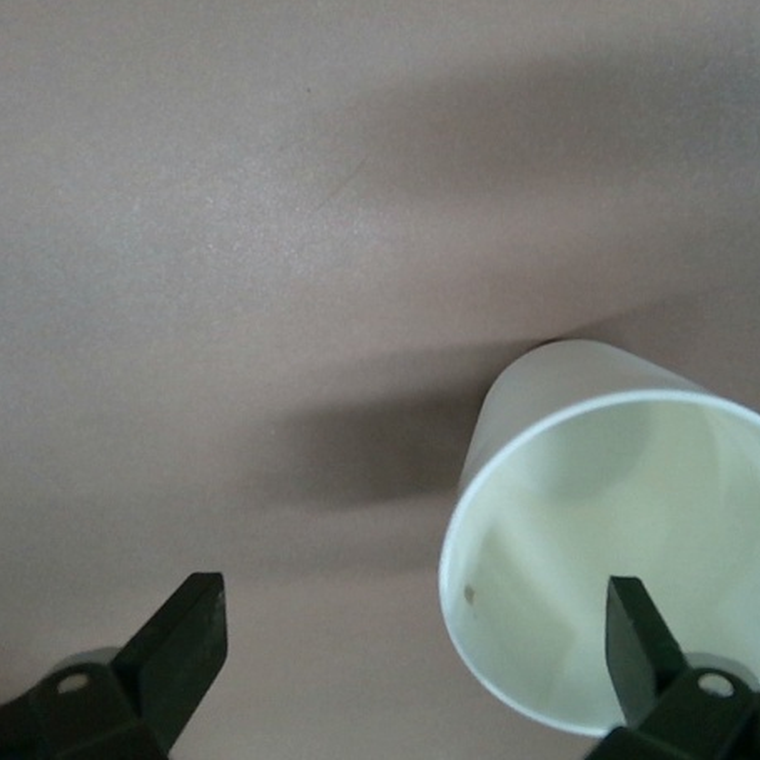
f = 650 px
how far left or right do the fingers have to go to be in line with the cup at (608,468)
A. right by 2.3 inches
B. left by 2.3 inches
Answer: A
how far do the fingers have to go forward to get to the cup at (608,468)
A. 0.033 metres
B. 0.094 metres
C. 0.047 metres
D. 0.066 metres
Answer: C
